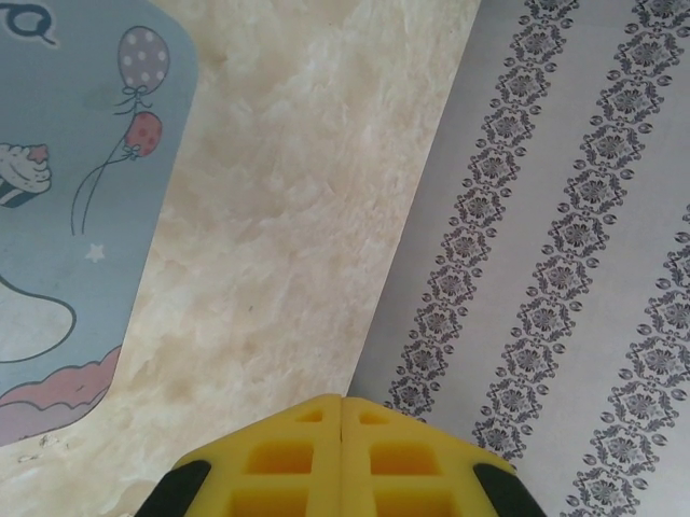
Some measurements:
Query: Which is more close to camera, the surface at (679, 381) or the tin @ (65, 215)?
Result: Looking at the surface at (679, 381) and the tin @ (65, 215), what sits nearer the lens is the tin @ (65, 215).
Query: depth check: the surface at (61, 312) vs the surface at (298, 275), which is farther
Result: Out of the surface at (61, 312) and the surface at (298, 275), the one further from the camera is the surface at (298, 275).
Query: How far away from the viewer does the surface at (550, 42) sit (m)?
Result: The depth at the surface at (550, 42) is 0.578 meters.
